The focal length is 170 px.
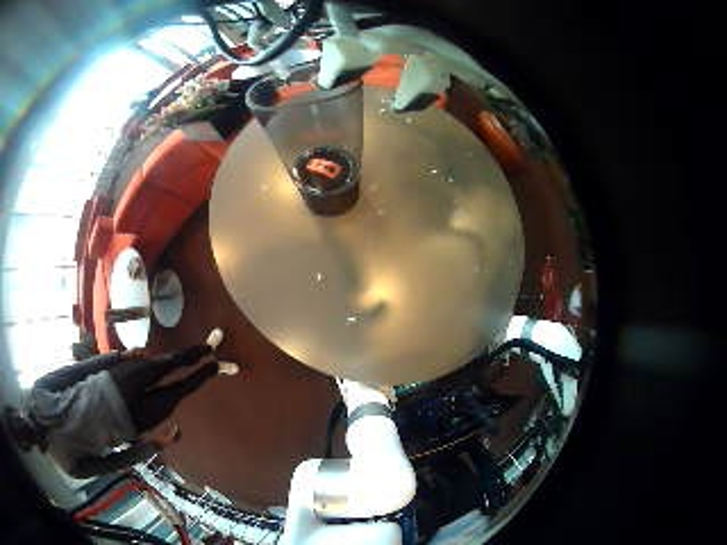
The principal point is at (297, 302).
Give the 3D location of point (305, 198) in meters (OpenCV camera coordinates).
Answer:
(0.019, -0.191, 0.283)

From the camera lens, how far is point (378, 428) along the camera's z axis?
0.221 m

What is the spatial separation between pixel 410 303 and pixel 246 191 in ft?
1.477

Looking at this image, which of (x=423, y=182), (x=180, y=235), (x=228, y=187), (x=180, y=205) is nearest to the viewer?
(x=423, y=182)

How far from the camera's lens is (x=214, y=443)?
151.6 centimetres

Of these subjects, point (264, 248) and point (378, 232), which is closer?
point (378, 232)

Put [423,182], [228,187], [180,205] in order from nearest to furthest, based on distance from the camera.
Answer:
[423,182], [228,187], [180,205]

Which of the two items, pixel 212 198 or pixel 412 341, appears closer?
pixel 412 341

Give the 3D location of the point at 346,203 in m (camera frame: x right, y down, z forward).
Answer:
(0.093, -0.181, 0.276)

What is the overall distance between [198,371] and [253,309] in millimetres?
997

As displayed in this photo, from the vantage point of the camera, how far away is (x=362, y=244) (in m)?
0.313

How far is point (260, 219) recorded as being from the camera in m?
0.363

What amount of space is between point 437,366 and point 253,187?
1.947ft

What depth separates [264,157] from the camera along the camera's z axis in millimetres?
351

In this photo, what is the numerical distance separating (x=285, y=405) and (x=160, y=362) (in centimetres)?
96.4

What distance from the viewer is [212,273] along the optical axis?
52.37 inches

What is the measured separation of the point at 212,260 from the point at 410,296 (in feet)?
4.661

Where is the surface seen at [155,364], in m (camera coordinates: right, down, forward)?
(-0.754, 0.337, 0.721)

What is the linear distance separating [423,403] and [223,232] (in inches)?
28.23

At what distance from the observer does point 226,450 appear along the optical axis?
1.477 meters

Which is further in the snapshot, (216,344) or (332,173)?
(216,344)

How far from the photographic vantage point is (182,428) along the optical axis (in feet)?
5.444

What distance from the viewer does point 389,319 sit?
0.309 m
